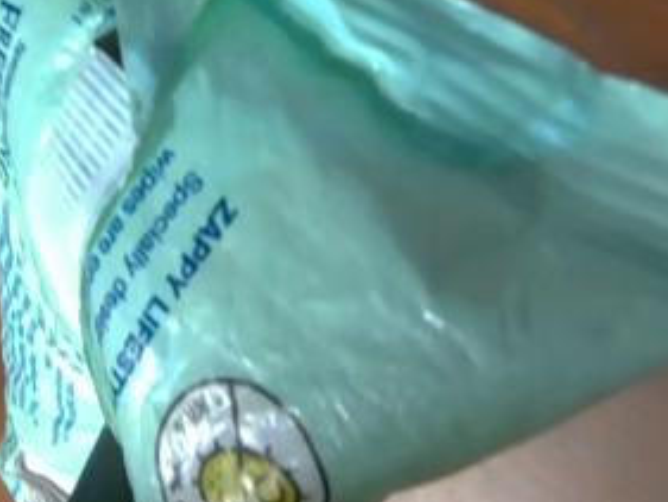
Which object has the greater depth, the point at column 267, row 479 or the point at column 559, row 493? the point at column 559, row 493
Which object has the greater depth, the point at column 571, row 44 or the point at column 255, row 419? the point at column 571, row 44
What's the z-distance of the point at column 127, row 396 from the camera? approximately 65 millimeters
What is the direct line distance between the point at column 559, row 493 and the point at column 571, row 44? approximately 149 millimeters
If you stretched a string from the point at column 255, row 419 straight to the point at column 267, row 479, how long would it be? approximately 4 millimeters
